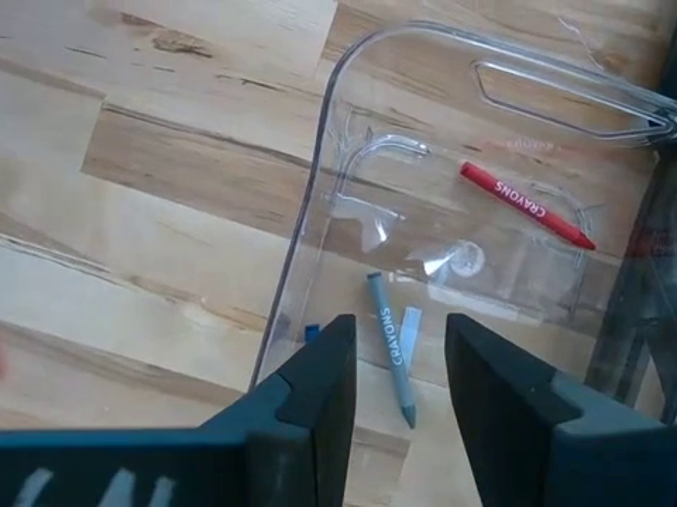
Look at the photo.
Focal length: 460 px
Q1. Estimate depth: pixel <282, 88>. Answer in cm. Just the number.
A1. 25.4

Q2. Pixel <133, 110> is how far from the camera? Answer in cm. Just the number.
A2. 25.2

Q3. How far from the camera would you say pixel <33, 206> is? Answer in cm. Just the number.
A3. 25.1

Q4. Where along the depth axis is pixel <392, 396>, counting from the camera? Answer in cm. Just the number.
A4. 25.9

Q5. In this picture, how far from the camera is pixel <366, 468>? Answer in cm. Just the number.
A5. 26.0

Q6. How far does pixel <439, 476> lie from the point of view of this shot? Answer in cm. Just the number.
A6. 26.1

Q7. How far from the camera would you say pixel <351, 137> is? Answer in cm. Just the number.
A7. 25.6

